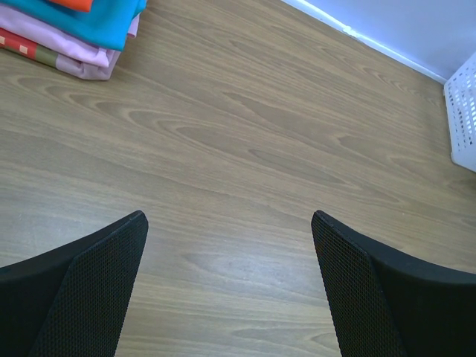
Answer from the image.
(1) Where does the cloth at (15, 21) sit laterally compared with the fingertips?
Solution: 20.3cm to the left
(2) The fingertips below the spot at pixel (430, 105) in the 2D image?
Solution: yes
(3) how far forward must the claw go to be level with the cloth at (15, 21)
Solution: 20.8cm
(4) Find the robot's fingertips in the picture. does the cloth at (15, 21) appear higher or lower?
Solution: higher
